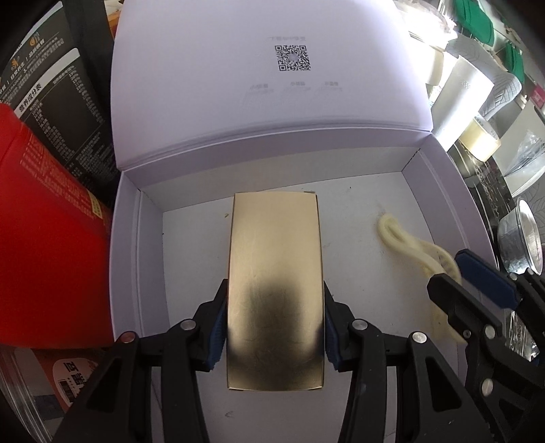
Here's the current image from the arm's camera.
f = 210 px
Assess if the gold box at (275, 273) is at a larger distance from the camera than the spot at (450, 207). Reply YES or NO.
NO.

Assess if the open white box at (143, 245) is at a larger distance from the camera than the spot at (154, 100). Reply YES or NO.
YES.

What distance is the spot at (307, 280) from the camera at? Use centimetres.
9.3 cm.

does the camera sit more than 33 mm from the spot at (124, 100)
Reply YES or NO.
YES.

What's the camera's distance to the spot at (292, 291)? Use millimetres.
91 mm.

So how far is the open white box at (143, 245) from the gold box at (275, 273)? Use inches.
3.2 in.

